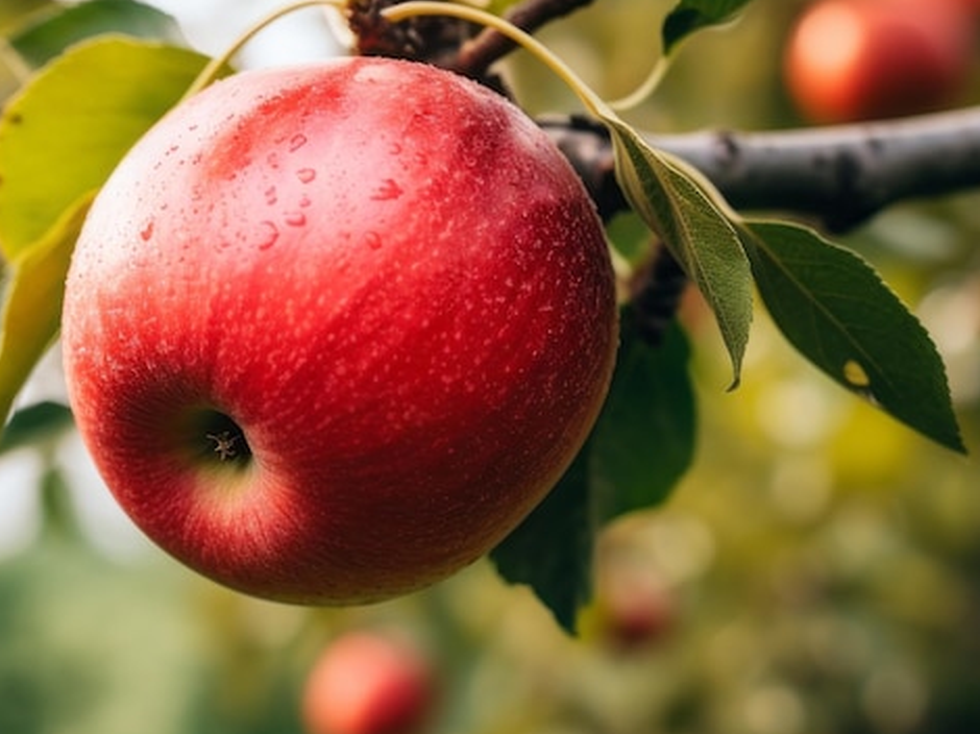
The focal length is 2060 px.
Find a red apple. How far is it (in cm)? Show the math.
Pixel: (338, 328)
Edge pixels: (117, 499), (559, 157)
Apparent size = sqrt((559 - 117)**2 + (499 - 157)**2) = 559 px
Real size ~ 8.0 cm
Distance from the camera = focal length * real size / apparent size = 2060 * 8.0 / 559 = 29.5 cm
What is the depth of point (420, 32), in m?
0.344
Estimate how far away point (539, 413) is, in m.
0.294
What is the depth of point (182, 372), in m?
0.293
